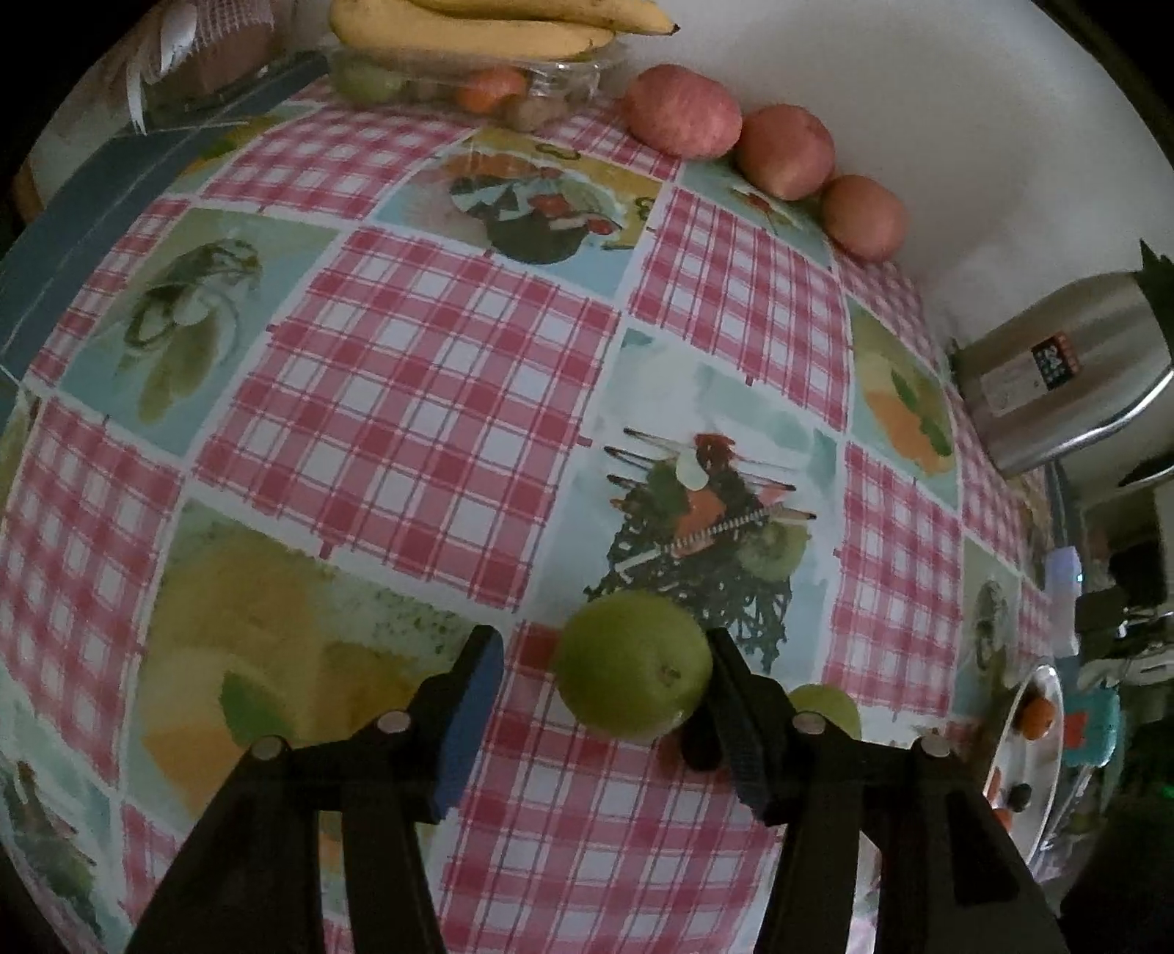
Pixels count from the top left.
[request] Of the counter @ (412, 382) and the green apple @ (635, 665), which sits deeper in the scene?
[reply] the counter
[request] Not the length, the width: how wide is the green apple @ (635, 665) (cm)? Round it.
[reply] 4 centimetres
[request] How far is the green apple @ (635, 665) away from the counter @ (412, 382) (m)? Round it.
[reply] 0.11 metres
